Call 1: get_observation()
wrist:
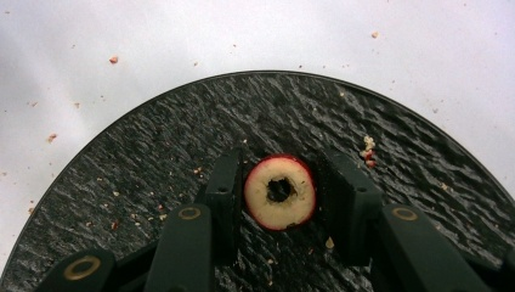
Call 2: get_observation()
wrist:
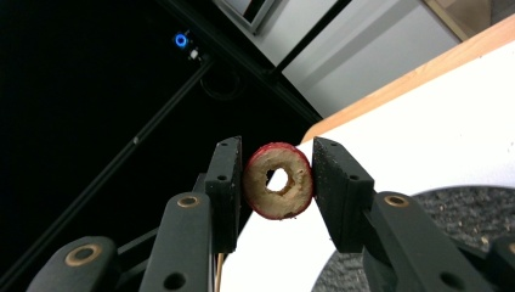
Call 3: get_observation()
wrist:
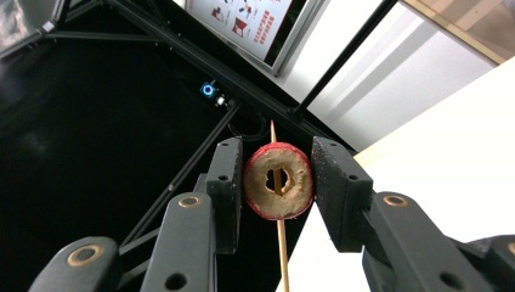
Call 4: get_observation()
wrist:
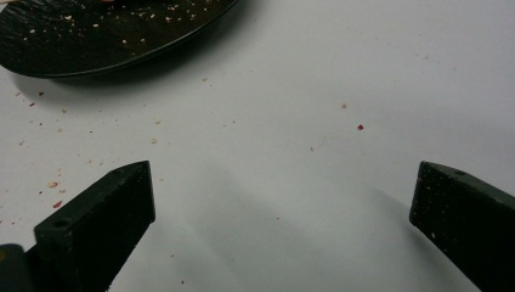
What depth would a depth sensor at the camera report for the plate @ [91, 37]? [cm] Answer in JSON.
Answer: {"answer_cm": 19.3}
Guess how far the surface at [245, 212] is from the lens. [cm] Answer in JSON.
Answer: {"answer_cm": 11.4}
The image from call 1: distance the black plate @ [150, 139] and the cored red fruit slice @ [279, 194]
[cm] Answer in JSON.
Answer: {"answer_cm": 6.7}
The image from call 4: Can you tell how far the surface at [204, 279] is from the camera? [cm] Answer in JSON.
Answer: {"answer_cm": 10.2}
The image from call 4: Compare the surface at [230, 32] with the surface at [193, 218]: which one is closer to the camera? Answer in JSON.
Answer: {"answer": "surface at [193, 218]"}
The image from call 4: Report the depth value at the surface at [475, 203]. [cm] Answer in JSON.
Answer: {"answer_cm": 6.3}
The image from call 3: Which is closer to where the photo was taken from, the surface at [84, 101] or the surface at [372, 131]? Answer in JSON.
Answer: {"answer": "surface at [84, 101]"}
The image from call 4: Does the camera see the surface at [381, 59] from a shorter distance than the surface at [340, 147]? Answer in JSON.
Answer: {"answer": false}
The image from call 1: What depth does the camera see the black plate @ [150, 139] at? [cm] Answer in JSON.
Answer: {"answer_cm": 11.7}
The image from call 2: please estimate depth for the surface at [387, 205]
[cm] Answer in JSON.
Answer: {"answer_cm": 6.7}
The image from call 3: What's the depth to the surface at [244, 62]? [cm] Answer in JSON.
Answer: {"answer_cm": 166.0}
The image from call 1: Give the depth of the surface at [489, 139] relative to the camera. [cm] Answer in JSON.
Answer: {"answer_cm": 12.3}
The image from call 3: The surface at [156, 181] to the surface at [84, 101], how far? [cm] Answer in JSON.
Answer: {"answer_cm": 55.5}
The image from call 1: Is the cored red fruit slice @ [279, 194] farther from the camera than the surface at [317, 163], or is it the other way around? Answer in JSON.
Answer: {"answer": "surface at [317, 163]"}
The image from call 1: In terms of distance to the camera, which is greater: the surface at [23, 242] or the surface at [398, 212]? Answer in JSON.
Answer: {"answer": "surface at [23, 242]"}
